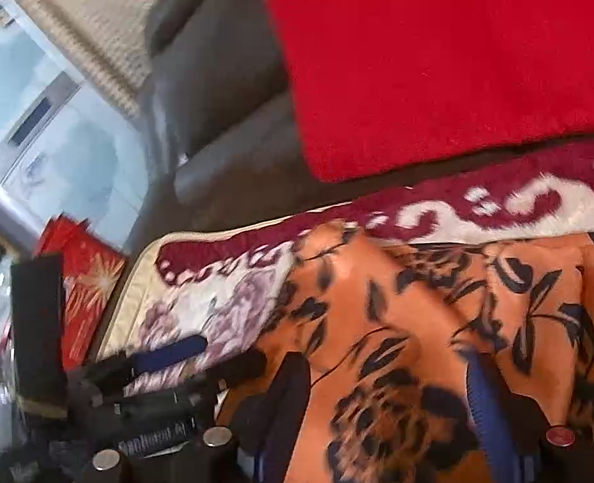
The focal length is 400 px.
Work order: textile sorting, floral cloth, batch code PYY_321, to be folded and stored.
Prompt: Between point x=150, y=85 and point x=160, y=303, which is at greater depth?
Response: Point x=150, y=85 is the farther one.

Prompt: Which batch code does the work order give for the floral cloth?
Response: The batch code for the floral cloth is PYY_321.

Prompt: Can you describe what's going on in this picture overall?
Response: A black gripper reaches over a patterned fabric with dark flowers, which lies on a plush floral covering. Behind it is a dark leather-like seat with a bright red cloth draped over it. A red item with a starburst design sits off to the left.

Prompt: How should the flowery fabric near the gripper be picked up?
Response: Pinch a fold gently and lift slowly

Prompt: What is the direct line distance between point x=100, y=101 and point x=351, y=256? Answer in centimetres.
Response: Around 119 cm.

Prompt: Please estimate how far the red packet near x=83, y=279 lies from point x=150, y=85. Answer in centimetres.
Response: approx 53 cm

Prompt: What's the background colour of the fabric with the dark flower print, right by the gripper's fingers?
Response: Orange

